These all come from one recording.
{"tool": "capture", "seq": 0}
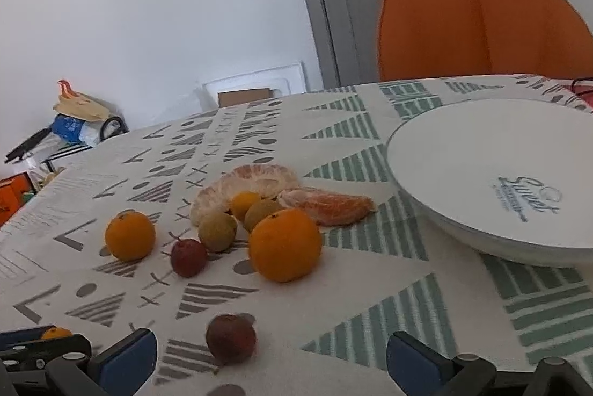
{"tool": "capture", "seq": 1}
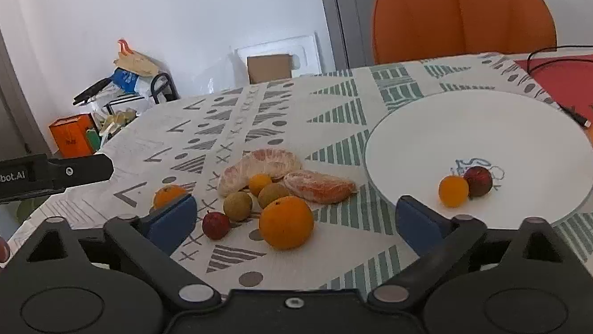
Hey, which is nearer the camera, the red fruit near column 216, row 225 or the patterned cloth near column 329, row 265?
The patterned cloth is nearer.
